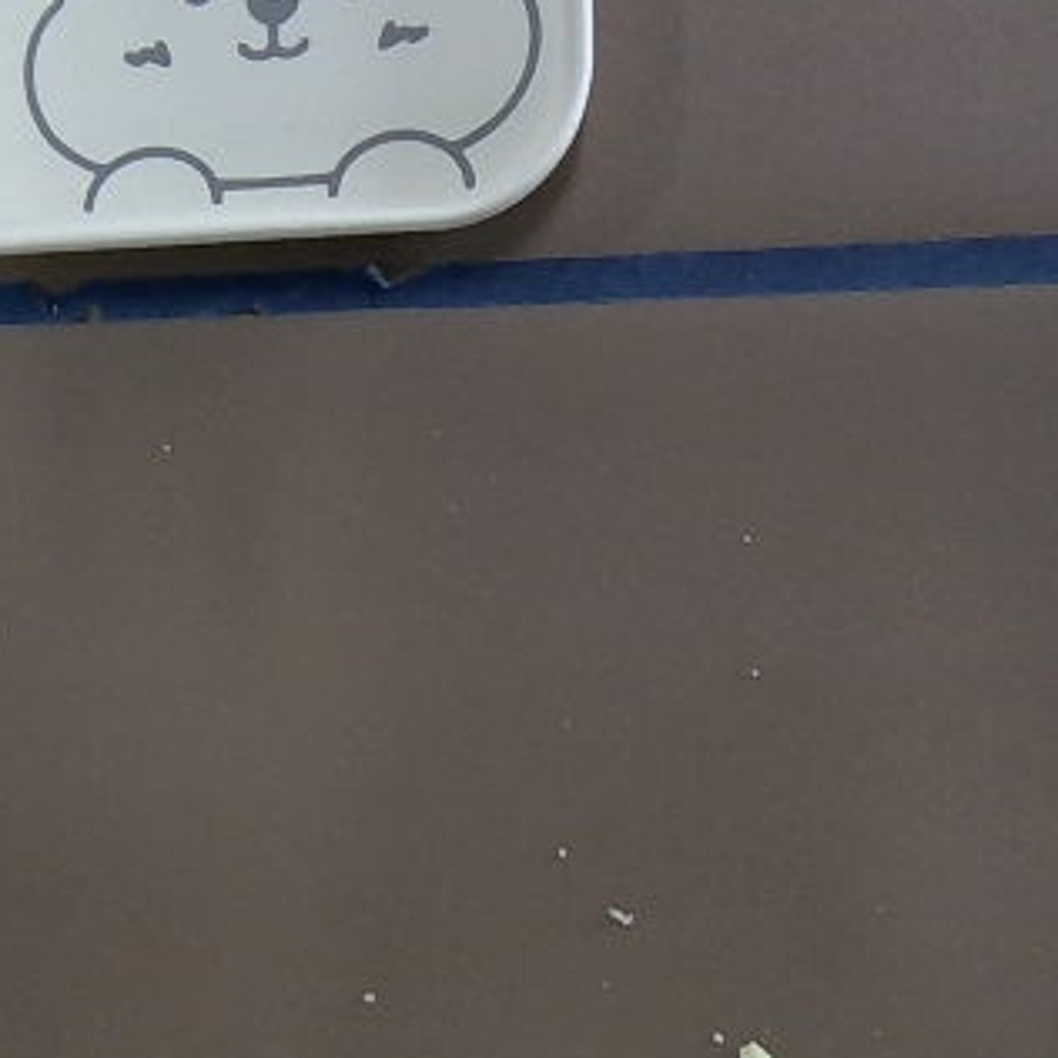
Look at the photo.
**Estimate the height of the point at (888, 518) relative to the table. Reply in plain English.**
It's 0.0 inches up.

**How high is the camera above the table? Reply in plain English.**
The camera is at 12.7 inches.

